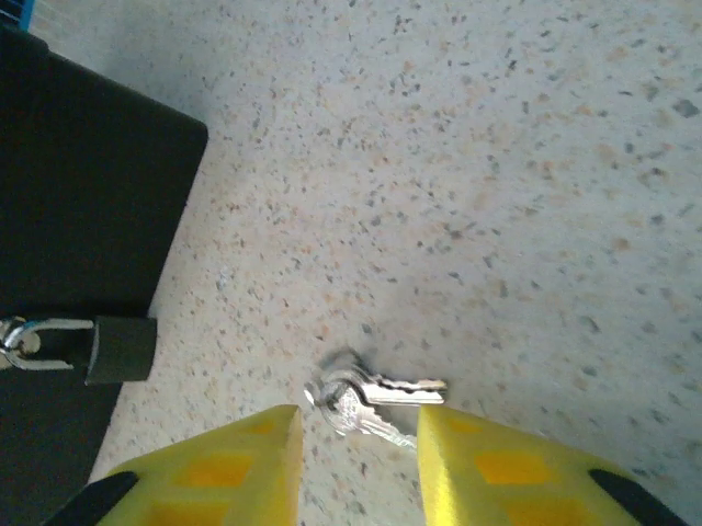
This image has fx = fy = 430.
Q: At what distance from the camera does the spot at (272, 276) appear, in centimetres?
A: ~16.8 cm.
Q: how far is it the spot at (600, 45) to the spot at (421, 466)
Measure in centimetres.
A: ~11.0 cm.
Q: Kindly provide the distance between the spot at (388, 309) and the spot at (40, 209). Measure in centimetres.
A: ~14.7 cm.
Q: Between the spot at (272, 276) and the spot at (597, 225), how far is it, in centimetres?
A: ~11.3 cm.
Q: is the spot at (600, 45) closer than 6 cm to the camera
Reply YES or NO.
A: NO.
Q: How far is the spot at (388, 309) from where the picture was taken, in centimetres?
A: ~13.3 cm.
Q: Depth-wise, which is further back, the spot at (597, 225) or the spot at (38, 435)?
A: The spot at (38, 435).
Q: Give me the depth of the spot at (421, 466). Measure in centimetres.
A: ~9.1 cm.
